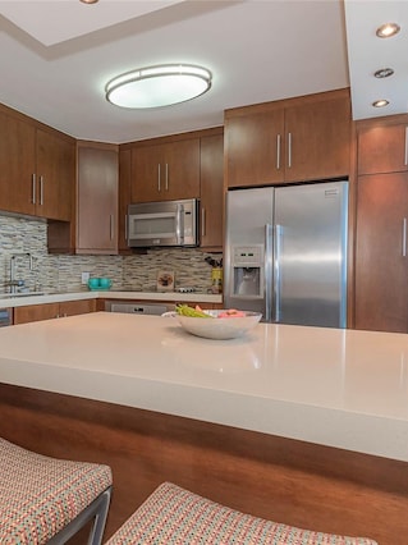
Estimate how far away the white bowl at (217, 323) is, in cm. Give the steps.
Edge pixels: (162, 316), (261, 316)
Actual size ≈ 30.6 cm
Apparent size = 261 - 162 = 99 px
Focal length ≈ 410 px
Distance from the camera = focal length * actual size / apparent size = 410 * 30.6 / 99 = 126.7 cm
